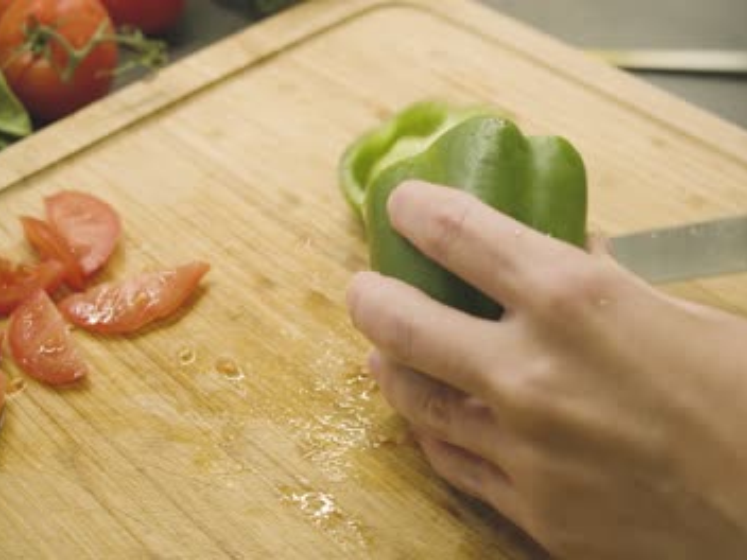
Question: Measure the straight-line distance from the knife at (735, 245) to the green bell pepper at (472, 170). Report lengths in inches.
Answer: It comes to 5.1 inches.

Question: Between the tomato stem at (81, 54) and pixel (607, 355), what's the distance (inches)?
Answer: roughly 14.0 inches

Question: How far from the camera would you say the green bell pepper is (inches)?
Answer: Estimated at 22.4 inches.

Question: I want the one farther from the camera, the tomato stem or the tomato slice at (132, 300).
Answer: The tomato stem lies farther out.

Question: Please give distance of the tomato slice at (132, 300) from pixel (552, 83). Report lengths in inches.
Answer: About 9.3 inches apart.

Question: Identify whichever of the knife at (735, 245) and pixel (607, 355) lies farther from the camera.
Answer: It would be the knife at (735, 245).

